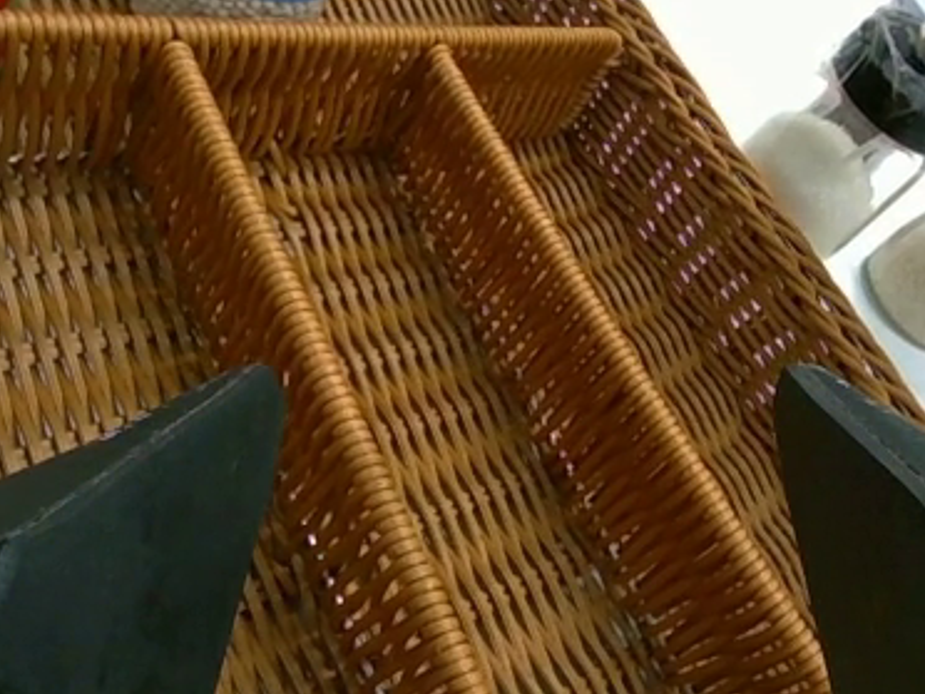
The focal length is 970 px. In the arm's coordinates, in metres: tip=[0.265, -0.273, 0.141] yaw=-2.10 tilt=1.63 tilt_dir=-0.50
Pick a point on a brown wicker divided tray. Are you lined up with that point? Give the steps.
Brown wicker divided tray: at (525, 292)
Spot straight below the gripper: (283, 652)
Offset right in the image ≈ 0.044 m
Offset up in the image ≈ 0.105 m
Image right, in the arm's axes = (cos(yaw), sin(yaw)) = (cos(-2.10), sin(-2.10)) = (-0.505, -0.863)
Image up, in the arm's axes = (-sin(yaw), cos(yaw)) = (0.863, -0.505)
Move = offset right · image right + offset up · image up = 0.044 · (-0.505, -0.863) + 0.105 · (0.863, -0.505) = (0.068, -0.091) m
New position = tip + move = (0.265, -0.273) + (0.068, -0.091) = (0.333, -0.364) m
Length of the move = √(0.068² + (-0.091)²) = 0.114 m
Lined up (within 0.02 m)? 0.114 ≥ 0.02, so no
